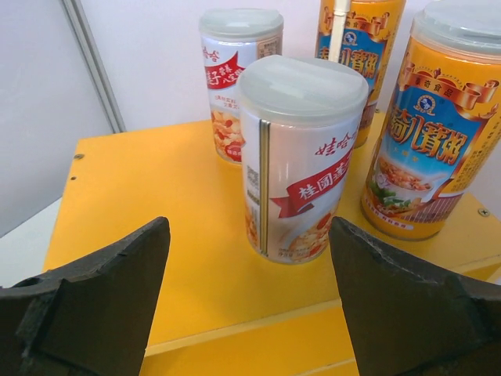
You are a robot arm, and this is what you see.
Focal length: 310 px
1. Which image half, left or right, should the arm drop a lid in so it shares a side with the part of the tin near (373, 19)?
Right
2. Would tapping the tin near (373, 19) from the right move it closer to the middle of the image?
Yes
